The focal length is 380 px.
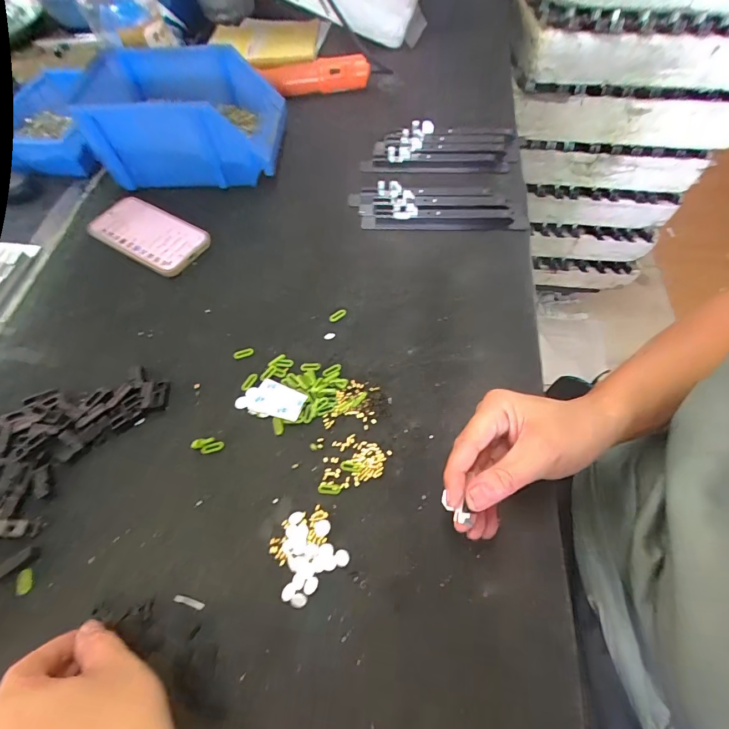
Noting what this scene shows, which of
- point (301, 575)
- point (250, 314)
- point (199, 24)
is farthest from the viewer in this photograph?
point (199, 24)

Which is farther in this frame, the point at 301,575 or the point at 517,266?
the point at 517,266

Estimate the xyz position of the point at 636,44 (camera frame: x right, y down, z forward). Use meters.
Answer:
(0.489, -0.576, 0.676)

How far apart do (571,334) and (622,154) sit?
51.2cm

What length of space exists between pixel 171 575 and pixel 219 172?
47.5 cm

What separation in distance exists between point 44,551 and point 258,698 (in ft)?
0.723

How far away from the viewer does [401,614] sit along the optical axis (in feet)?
0.953

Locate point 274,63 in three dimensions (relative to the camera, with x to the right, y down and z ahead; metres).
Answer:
(-0.151, -0.503, 0.627)

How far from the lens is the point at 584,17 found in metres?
0.682

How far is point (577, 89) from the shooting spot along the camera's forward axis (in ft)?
2.430

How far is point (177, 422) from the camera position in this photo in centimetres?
37.4

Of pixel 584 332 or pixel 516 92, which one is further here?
pixel 584 332

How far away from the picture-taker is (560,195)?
935mm

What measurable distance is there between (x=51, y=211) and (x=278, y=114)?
342 millimetres

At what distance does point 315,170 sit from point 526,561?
555mm

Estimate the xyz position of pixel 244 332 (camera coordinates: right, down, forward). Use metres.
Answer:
(-0.133, -0.036, 0.417)

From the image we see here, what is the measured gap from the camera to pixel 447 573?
0.301m

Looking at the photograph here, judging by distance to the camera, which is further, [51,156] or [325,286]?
[51,156]

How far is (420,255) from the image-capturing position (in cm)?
45.1

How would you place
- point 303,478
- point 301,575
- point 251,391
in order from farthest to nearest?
1. point 251,391
2. point 303,478
3. point 301,575

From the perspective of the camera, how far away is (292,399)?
373 millimetres

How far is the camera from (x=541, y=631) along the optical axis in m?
0.279

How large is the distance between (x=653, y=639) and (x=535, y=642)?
9.6cm
